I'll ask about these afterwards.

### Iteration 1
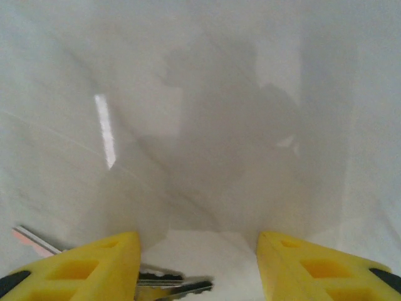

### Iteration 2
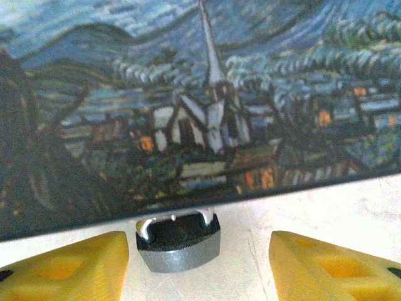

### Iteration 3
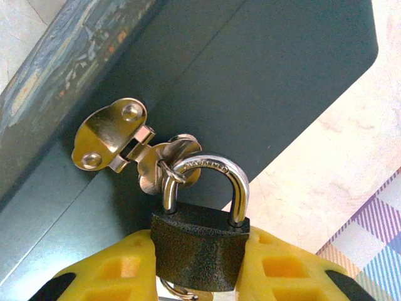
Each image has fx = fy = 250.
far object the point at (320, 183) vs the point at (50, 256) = The point at (320, 183)
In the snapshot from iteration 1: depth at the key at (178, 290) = 102 mm
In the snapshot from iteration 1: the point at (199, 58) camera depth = 76 mm
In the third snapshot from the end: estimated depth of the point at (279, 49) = 75 mm
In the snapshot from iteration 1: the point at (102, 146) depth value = 86 mm
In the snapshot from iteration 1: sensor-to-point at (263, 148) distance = 84 mm
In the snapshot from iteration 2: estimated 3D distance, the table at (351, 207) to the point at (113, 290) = 118 mm
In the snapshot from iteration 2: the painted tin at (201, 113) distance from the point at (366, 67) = 37 mm
